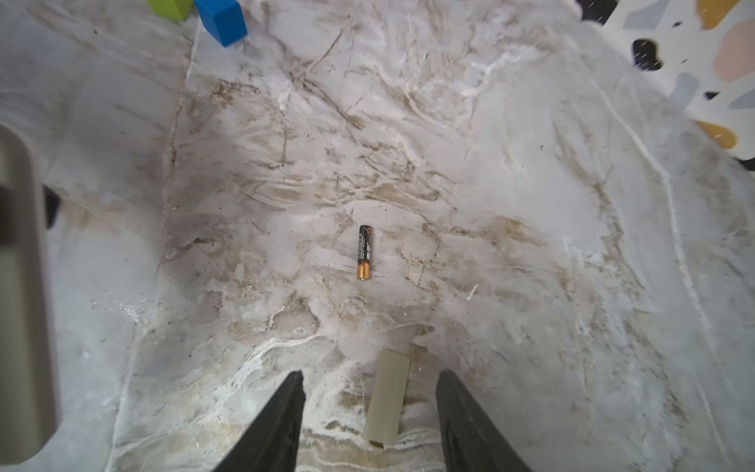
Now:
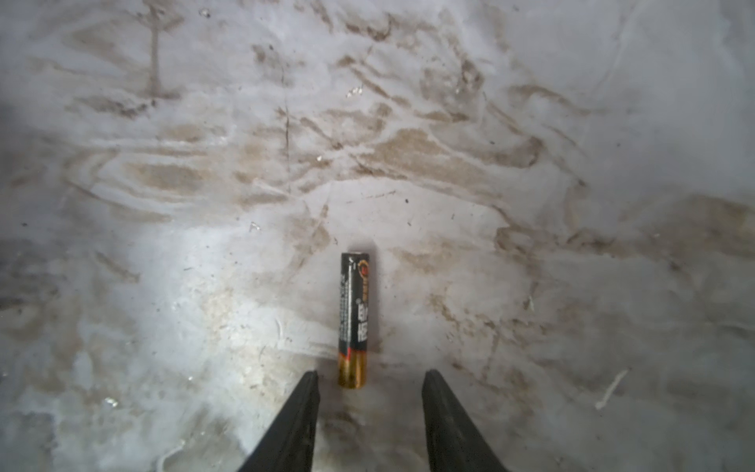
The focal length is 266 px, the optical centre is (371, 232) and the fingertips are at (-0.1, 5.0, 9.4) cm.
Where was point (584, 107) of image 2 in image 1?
[454, 180]
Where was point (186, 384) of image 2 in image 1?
[287, 280]
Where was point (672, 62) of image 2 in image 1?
[486, 168]
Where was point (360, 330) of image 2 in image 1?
[367, 255]
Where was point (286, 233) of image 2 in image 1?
[335, 219]
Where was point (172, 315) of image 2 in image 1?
[283, 250]
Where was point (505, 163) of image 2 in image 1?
[425, 198]
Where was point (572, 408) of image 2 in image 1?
[456, 299]
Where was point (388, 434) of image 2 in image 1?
[377, 307]
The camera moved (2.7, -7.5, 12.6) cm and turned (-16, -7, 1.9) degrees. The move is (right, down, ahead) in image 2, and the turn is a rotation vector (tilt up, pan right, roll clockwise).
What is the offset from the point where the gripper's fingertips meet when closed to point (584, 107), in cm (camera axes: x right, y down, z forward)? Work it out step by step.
In image 1: (454, 180)
Lens distortion: small
Without the rotation = (454, 180) rotated by (16, 7, -1.9) degrees = (499, 87)
Shift in x = 499 - 584 = -85 px
Pixels from centre = 499 - 371 = 128 px
Depth = (focal length · move right - pixels from centre · move ahead) / shift = (266 · 2.7 - 128 · 12.6) / (-85) = (718.2 - 1612.8) / (-85) = -894.6 / (-85) = 10.5 cm
Right of the camera ≈ 8.4 cm
Down from the camera ≈ -4.7 cm
Offset = (right, down, depth) - fingertips = (8.4, -4.7, 10.5) - (-0.1, 5.0, 9.4) = (8.5, -9.7, 1.1) cm
Between the fingers? no
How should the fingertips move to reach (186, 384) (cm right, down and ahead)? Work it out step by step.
In image 1: (287, 280)
Lens distortion: small
Without the rotation = (287, 280) rotated by (16, 7, -1.9) degrees = (323, 207)
Shift in y = 207 - 384 = -177 px
Pixels from centre = 207 - 232 = -25 px
Depth = (focal length · move down - pixels from centre · move ahead) / shift = (266 · (-7.5) - (-25) · 12.6) / (-177) = (-1995 - (-315)) / (-177) = -1680 / (-177) = 9.5 cm
Right of the camera ≈ -6.6 cm
Down from the camera ≈ 5.1 cm
Offset = (right, down, depth) - fingertips = (-6.6, 5.1, 9.5) - (-0.1, 5.0, 9.4) = (-6.5, 0.1, 0.1) cm
Between the fingers? no
